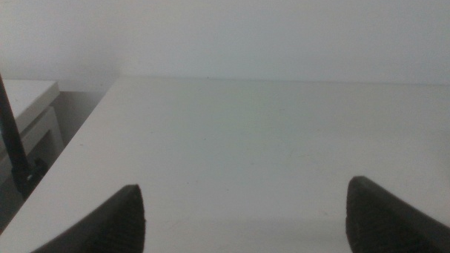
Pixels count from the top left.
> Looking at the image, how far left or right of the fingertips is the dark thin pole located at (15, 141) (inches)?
10.4 inches to the left
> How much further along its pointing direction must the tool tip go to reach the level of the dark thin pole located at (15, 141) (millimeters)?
261 millimeters
